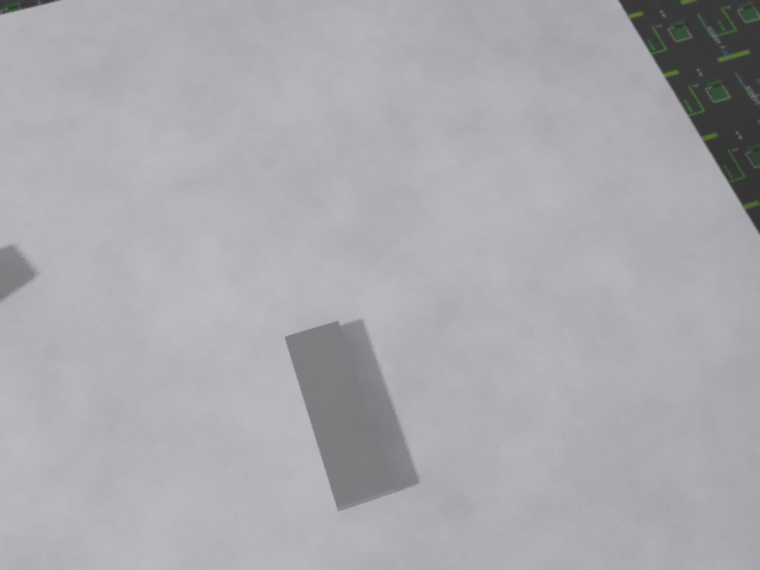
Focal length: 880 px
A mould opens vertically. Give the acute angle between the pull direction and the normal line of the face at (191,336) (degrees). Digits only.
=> 0
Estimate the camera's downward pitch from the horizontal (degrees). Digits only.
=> 64
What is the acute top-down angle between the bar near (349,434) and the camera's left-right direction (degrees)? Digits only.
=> 72
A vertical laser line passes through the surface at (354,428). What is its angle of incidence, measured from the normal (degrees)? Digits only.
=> 0
